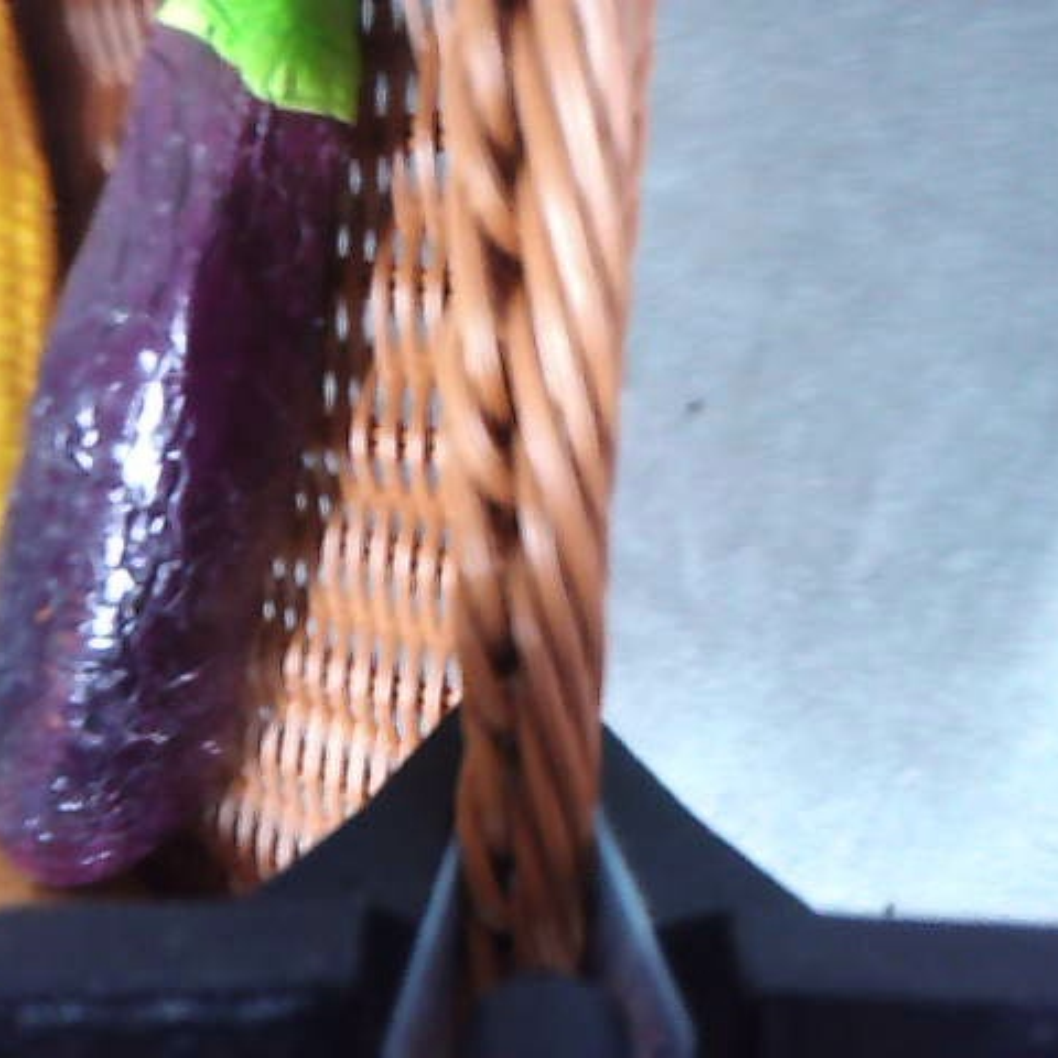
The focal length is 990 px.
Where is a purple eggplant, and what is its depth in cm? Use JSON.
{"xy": [175, 408], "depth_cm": 14.3}
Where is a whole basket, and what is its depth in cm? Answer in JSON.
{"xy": [508, 241], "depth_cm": 8.4}
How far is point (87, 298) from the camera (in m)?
0.146
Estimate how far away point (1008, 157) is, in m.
0.281
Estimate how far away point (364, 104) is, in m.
0.154
